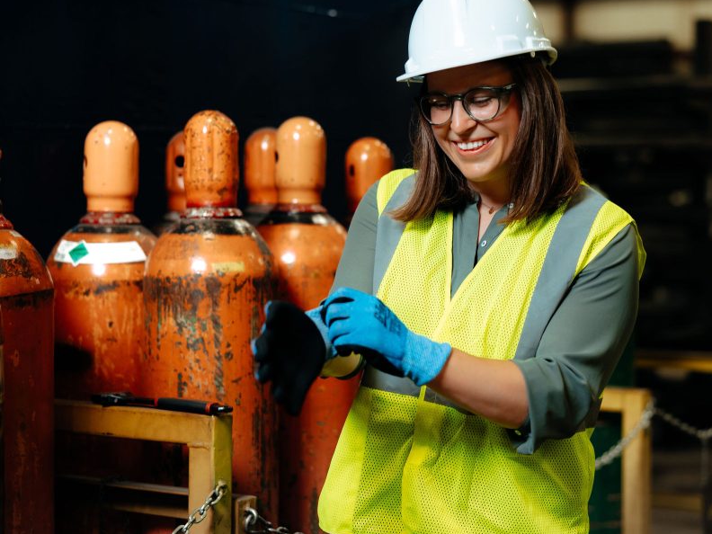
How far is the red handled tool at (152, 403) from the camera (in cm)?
225.8
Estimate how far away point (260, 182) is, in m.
3.00
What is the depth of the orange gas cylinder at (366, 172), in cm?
307.6
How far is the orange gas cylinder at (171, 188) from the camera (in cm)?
290.2
